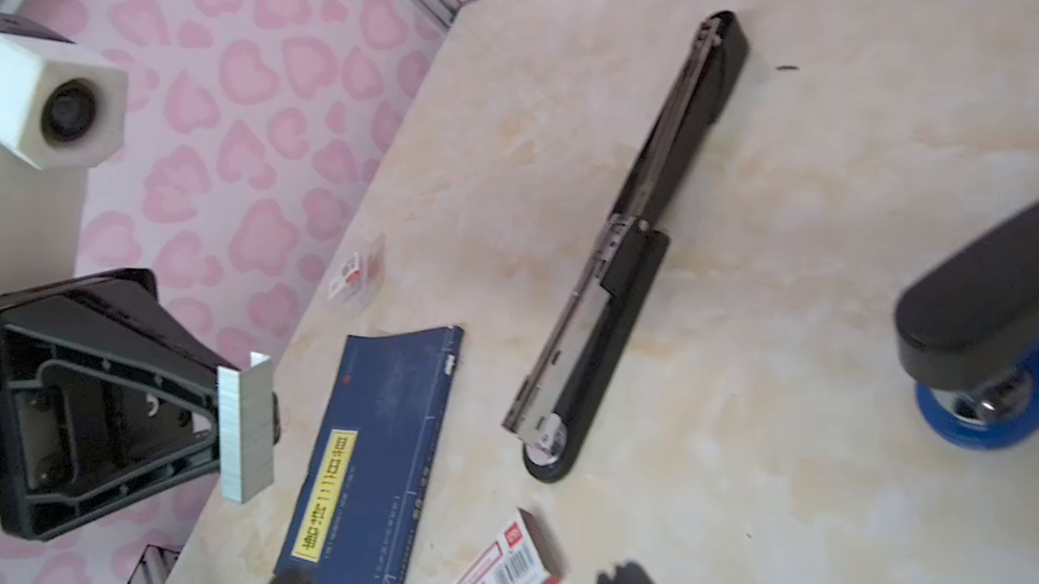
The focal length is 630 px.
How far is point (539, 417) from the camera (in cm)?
34.5
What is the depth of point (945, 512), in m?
0.224
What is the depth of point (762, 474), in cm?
27.4
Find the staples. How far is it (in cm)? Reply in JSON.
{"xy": [246, 424], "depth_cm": 16.7}
